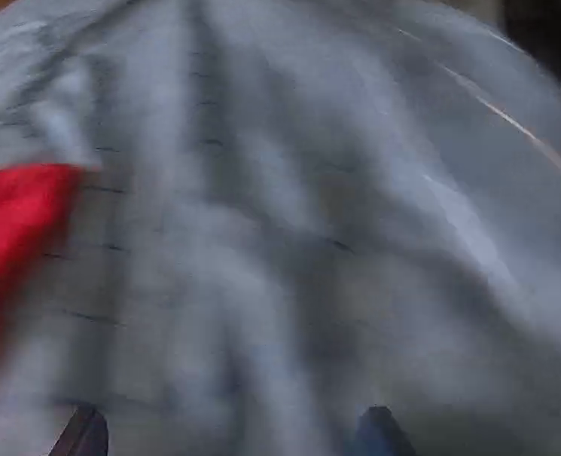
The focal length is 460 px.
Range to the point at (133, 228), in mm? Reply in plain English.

I'd say 227 mm.

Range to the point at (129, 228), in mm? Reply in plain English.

I'd say 228 mm.

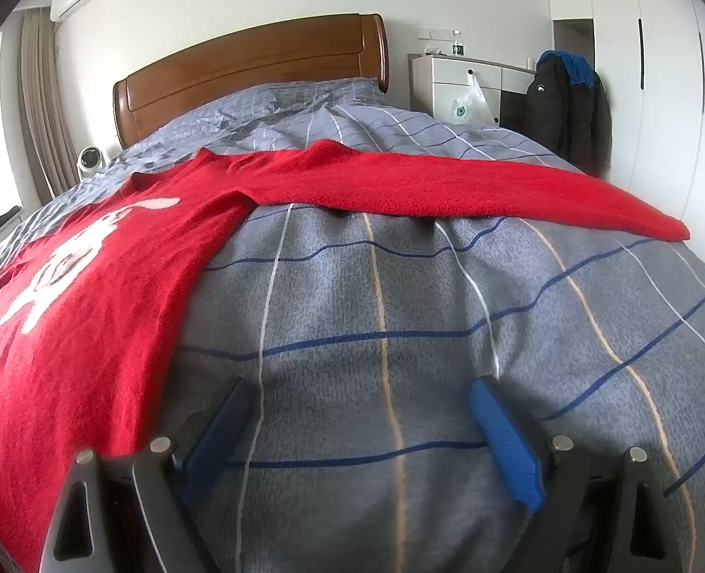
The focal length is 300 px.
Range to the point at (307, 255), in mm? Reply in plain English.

I'd say 143 mm.

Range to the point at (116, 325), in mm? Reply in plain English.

I'd say 110 mm.

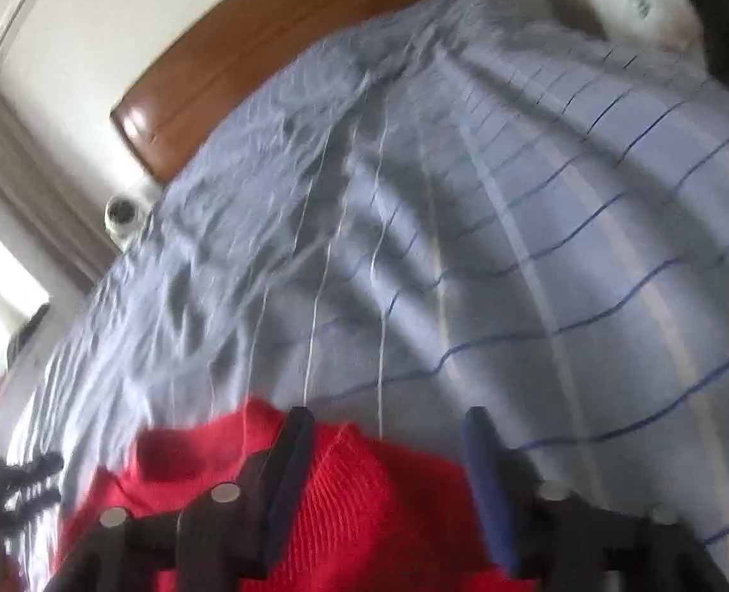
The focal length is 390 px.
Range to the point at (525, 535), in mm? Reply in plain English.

I'd say 60 mm.

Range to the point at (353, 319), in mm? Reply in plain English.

I'd say 235 mm.

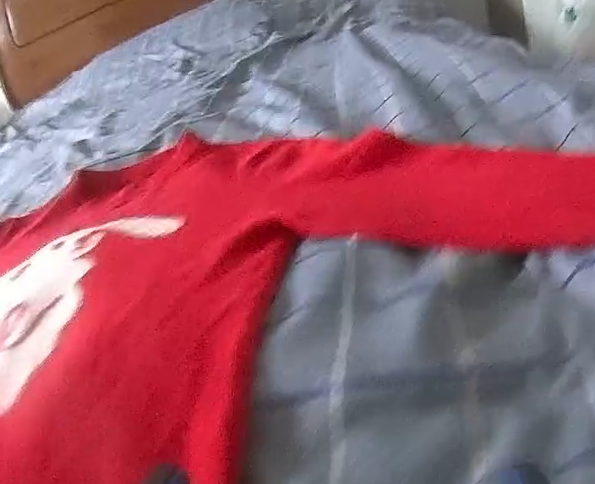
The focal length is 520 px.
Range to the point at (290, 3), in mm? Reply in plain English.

I'd say 1438 mm.

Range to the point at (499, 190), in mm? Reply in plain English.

I'd say 279 mm.

